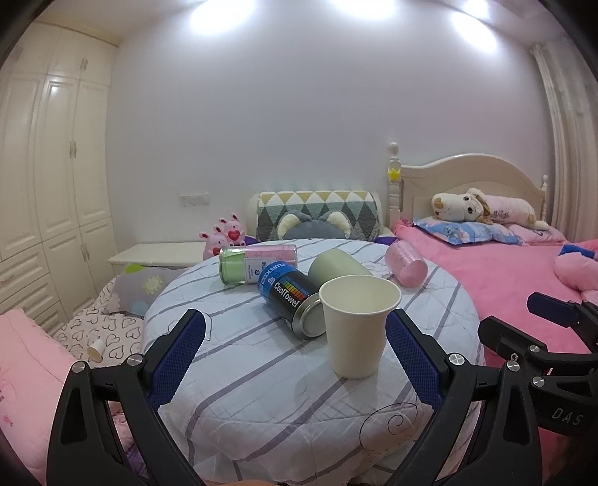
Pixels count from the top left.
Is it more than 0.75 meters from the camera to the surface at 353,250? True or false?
False.

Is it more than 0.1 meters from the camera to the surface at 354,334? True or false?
True.

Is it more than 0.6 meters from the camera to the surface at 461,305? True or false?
False.

